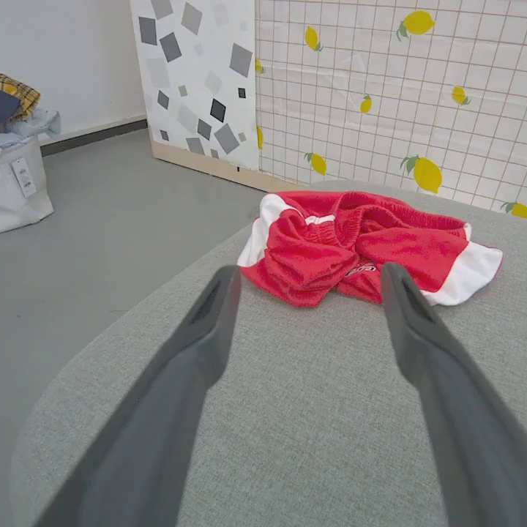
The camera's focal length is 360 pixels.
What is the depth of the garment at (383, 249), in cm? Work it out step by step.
True size: about 22.2 cm
Opposite edges: (243, 249), (495, 249)
Size in pixels = 495 - 243 = 252 px
Distance = focal length * true size / size in pixels = 360 * 22.2 / 252 = 31.7 cm
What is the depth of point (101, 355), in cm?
28.5
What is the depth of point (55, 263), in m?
0.95
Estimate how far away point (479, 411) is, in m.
0.06
